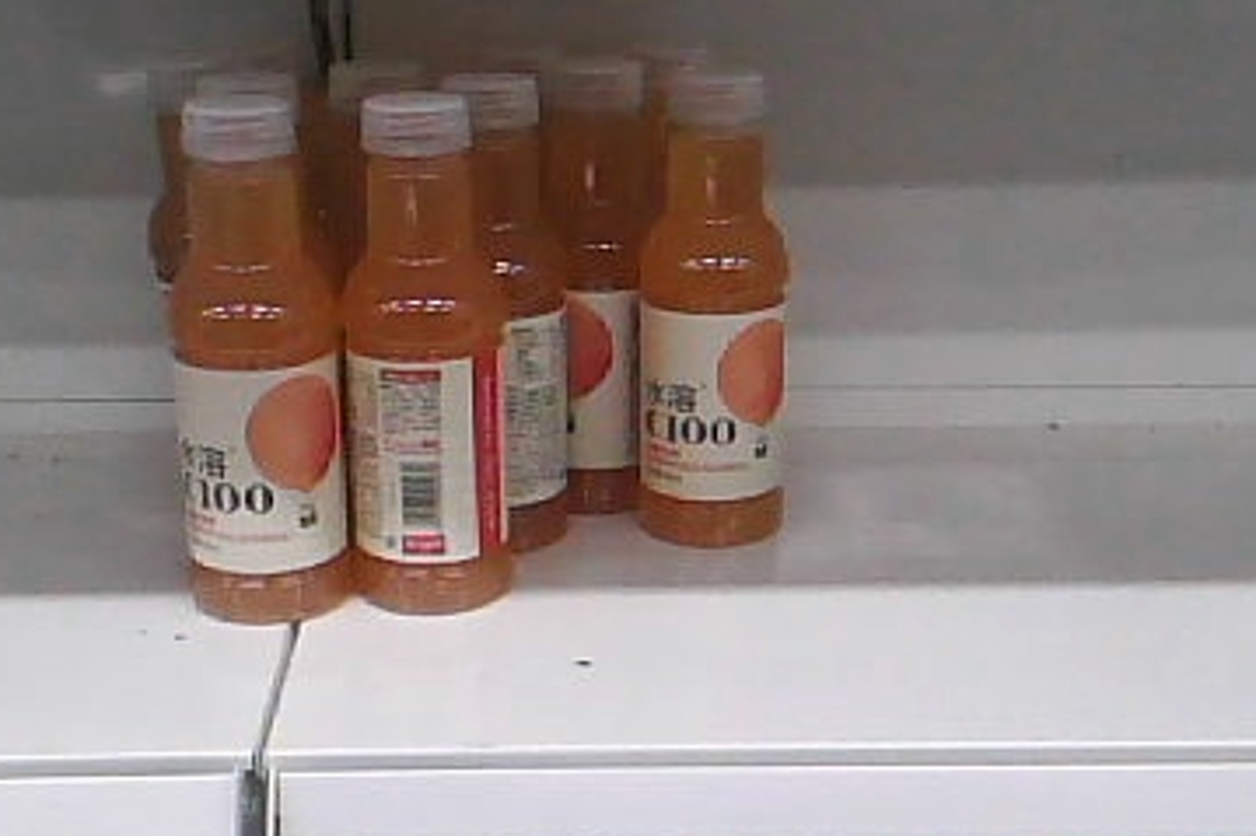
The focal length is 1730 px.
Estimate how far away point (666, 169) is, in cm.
72.8
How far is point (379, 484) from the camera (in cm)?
66.7
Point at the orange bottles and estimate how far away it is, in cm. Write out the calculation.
Position in the image: (432, 358)
Opposite edges: (418, 91), (433, 612)
Span in pixels = √((433 − 418)² + (612 − 91)²) = 521 px
Physical span ≈ 19.7 cm
Distance from the camera = focal length × physical span ÷ span in pixels = 1730 × 19.7 ÷ 521 = 65.4 cm
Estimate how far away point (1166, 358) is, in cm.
88.6
